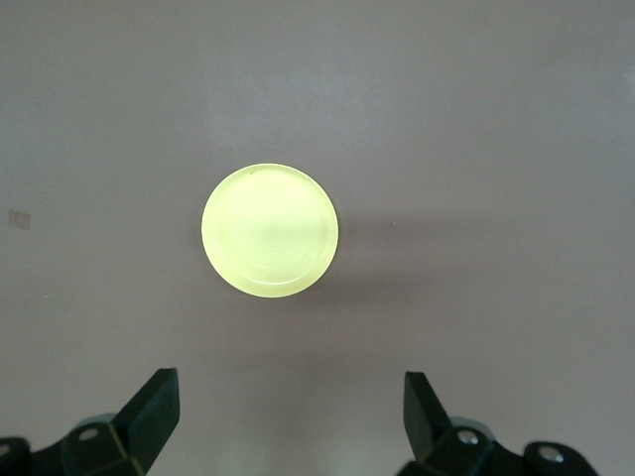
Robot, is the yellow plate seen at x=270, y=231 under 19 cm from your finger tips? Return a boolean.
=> False
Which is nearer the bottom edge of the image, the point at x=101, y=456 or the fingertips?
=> The point at x=101, y=456
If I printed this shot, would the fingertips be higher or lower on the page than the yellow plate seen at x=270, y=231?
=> Lower
